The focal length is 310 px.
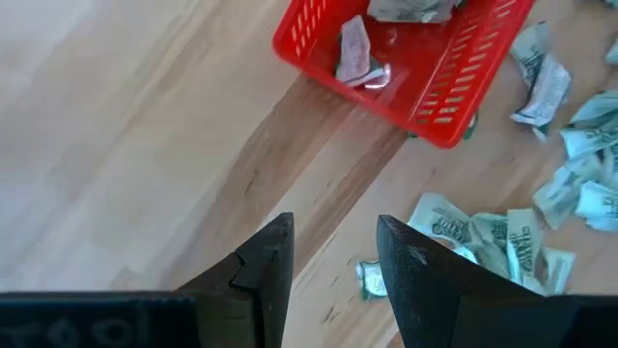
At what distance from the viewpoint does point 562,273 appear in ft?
0.760

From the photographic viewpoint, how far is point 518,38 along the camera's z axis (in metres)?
0.223

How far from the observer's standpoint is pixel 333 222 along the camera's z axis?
226mm

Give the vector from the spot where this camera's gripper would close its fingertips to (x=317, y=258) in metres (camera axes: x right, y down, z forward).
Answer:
(-0.006, 0.040, 0.117)

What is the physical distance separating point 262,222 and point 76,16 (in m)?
0.183

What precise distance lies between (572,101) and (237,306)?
11.41 inches

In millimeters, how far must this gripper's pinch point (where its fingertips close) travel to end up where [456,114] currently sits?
111

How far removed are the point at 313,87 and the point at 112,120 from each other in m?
0.138

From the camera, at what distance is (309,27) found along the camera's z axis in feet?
0.617

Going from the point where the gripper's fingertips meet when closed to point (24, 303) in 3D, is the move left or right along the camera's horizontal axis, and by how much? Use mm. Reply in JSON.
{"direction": "left", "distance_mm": 42}

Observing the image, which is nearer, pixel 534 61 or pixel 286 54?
pixel 286 54

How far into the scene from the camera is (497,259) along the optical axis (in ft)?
0.740

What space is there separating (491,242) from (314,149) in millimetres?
144

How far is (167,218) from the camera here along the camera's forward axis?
0.709 ft

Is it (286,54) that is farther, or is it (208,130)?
(208,130)

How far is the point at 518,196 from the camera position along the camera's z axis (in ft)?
0.772

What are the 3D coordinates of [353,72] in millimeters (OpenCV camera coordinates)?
(28, -68, 205)

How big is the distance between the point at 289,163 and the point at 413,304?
155 millimetres

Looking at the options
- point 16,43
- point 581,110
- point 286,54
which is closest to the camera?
point 286,54

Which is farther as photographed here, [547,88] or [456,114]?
[547,88]

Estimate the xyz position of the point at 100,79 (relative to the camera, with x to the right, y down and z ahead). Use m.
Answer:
(-0.141, -0.065, 0.207)

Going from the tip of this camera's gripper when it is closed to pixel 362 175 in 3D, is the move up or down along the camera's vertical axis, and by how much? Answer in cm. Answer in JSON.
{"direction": "up", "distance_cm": 2.0}

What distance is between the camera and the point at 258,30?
21.4 cm

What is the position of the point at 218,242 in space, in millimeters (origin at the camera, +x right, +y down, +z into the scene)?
(-65, 46, 220)

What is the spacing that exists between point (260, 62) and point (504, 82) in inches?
7.04

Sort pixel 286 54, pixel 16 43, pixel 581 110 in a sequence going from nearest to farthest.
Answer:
1. pixel 286 54
2. pixel 16 43
3. pixel 581 110

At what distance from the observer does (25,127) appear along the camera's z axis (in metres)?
0.205
